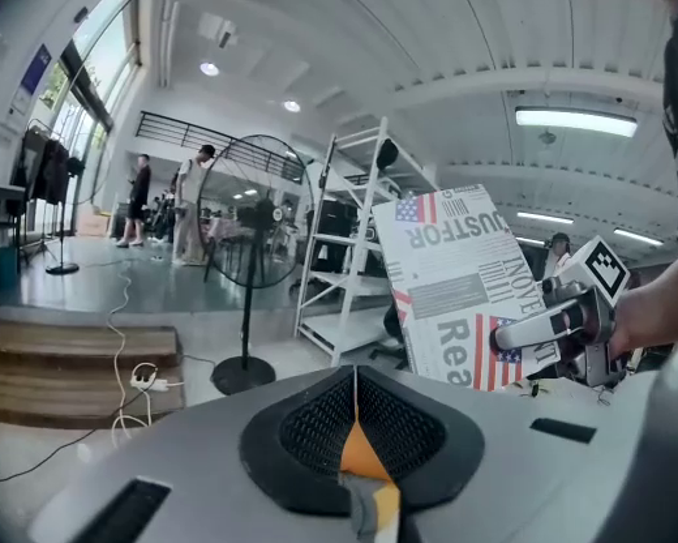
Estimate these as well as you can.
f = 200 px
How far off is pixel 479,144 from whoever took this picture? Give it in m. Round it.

around 2.11m

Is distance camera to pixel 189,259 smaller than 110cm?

no

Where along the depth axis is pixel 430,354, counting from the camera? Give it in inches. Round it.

around 7in

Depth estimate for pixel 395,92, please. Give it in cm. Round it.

around 171cm

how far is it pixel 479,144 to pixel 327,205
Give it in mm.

around 2392mm

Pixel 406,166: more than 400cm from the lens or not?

no

